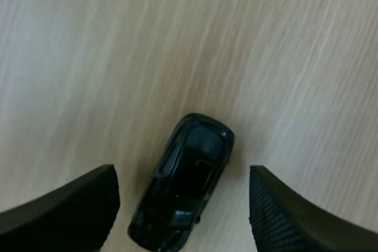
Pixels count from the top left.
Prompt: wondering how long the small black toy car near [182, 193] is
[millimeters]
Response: It's 68 millimeters long.

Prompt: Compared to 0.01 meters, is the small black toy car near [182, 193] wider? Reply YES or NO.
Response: YES

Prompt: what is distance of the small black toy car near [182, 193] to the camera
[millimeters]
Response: Roughly 117 millimeters from the viewpoint.

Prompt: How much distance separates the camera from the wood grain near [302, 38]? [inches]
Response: Somewhere near 5.2 inches.

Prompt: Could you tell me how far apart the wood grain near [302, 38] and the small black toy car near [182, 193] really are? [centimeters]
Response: They're about 9.3 centimeters apart.

